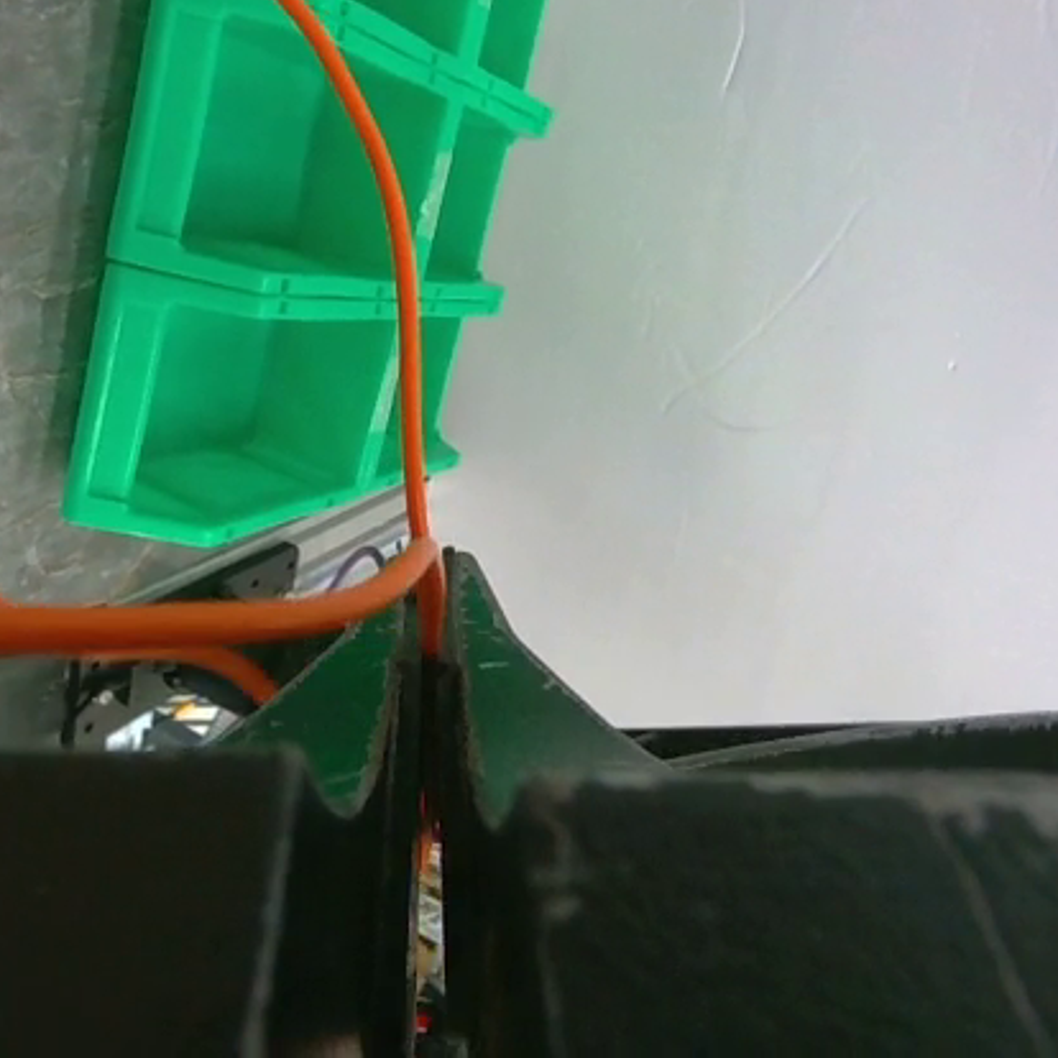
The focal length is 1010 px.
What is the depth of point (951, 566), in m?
0.715
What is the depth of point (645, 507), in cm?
80.1
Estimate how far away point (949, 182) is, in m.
0.661
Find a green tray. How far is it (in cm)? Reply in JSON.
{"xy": [236, 407], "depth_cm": 58.6}
